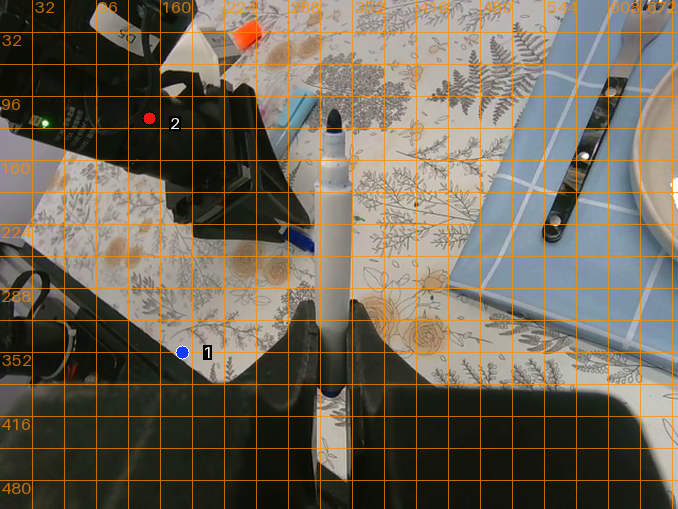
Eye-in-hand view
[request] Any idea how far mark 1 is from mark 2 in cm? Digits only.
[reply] 23.0
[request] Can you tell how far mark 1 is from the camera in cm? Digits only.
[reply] 39.7
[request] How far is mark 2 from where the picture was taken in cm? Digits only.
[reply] 25.3
